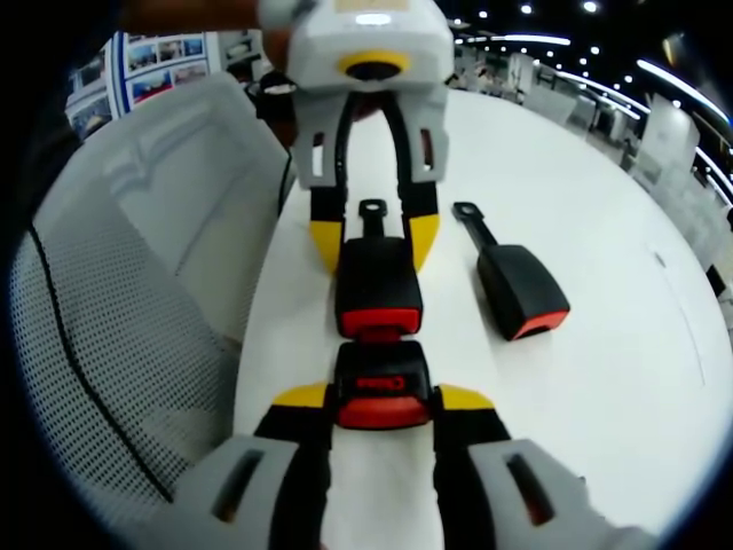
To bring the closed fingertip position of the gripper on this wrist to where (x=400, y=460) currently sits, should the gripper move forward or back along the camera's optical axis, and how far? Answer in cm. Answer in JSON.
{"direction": "back", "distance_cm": 2.3}

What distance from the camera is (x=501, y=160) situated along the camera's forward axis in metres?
0.333

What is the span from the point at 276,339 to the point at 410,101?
0.560 ft

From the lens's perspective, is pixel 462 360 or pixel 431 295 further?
pixel 431 295

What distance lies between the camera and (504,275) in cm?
14.4

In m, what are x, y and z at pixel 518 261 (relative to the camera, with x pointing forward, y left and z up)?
(0.152, -0.103, 0.014)

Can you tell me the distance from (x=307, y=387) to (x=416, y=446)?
6.7cm

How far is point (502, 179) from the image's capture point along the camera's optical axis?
0.944ft

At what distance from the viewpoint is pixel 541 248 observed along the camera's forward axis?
0.656ft

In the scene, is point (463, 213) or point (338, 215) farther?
point (463, 213)

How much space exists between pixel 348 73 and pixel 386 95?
0.047 metres

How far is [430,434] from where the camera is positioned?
11.1cm

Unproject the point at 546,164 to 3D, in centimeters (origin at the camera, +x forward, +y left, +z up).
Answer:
(35.6, -34.6, 23.5)

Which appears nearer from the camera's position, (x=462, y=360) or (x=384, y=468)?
(x=384, y=468)

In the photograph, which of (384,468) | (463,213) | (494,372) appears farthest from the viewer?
(463,213)

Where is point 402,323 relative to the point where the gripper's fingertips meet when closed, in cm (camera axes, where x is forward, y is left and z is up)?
(0.8, -1.1, 3.8)

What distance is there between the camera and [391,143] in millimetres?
362

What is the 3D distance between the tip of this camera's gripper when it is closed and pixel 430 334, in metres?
0.049

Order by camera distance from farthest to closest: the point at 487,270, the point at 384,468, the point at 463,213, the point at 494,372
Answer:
the point at 463,213 → the point at 487,270 → the point at 494,372 → the point at 384,468

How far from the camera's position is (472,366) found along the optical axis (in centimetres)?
13.5

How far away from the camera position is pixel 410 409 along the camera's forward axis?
101 mm

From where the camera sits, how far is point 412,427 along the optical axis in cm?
11.4

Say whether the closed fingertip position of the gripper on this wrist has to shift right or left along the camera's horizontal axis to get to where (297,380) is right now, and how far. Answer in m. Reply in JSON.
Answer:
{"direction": "left", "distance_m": 0.051}

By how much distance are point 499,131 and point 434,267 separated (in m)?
0.548

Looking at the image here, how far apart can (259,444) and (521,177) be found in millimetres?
413

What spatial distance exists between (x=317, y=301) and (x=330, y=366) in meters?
0.049

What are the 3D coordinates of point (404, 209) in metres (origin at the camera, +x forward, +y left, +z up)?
(0.150, -0.019, 0.046)
